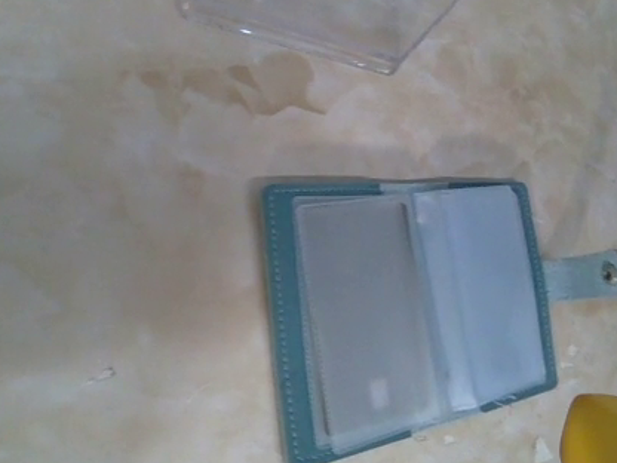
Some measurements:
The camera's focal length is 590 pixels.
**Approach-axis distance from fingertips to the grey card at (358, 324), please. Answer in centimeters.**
approx. 11.5cm

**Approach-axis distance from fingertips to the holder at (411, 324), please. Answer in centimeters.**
approx. 12.6cm

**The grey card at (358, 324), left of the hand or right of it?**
right

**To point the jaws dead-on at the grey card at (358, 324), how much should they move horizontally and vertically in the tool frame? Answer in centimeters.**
right: 3.3cm, down: 6.8cm

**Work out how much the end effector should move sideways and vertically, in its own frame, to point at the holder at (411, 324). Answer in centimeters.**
right: 5.7cm, down: 7.6cm

